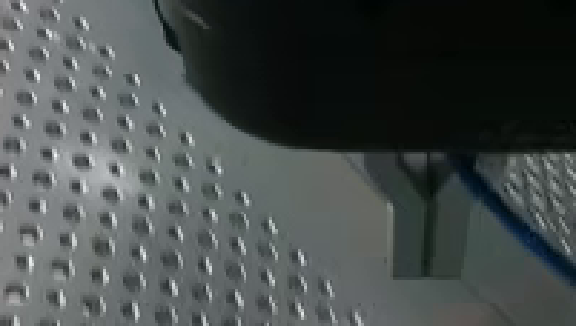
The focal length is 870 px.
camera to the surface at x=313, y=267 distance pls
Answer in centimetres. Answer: 39.6 cm
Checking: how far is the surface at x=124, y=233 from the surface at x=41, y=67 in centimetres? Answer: 9.3 cm
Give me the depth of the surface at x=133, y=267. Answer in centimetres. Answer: 36.4 cm
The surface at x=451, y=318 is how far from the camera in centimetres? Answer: 40.6 cm
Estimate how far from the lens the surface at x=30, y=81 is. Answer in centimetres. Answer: 41.1 cm
